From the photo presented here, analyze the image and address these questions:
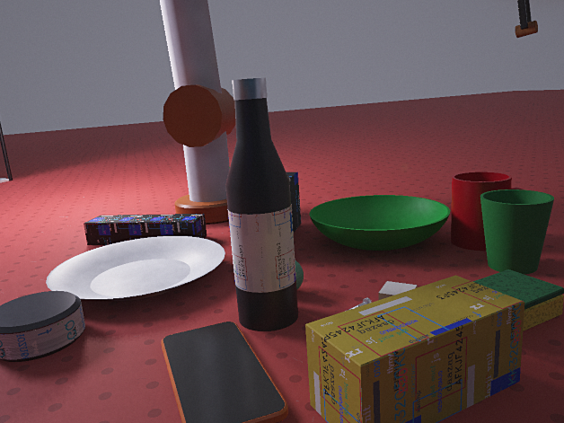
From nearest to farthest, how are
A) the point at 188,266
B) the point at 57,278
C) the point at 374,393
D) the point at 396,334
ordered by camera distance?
the point at 374,393, the point at 396,334, the point at 57,278, the point at 188,266

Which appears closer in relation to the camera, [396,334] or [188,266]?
[396,334]

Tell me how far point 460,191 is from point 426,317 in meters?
0.338

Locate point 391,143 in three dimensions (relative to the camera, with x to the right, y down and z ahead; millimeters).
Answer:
(406, -254, 1758)

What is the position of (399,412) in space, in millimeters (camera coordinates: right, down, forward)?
(72, 124, 292)

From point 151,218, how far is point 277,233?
14.82 inches

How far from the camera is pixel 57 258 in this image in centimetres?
70.4

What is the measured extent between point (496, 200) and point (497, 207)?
0.188 feet

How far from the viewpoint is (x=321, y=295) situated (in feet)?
1.694

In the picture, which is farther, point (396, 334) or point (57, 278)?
point (57, 278)

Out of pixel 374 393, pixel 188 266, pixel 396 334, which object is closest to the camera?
pixel 374 393

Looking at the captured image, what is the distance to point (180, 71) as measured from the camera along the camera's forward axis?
0.796 metres

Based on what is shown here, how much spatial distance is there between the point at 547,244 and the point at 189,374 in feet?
1.623

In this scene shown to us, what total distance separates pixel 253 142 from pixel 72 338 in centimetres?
25.1

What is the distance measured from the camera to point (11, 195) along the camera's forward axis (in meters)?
1.252

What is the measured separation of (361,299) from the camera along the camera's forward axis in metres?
0.499

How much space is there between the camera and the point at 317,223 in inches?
25.01

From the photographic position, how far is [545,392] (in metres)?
0.335

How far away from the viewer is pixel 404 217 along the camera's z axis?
2.386ft

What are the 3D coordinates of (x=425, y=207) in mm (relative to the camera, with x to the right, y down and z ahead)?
(215, -5, 711)

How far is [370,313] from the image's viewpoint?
0.329 meters

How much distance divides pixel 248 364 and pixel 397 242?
0.286 metres
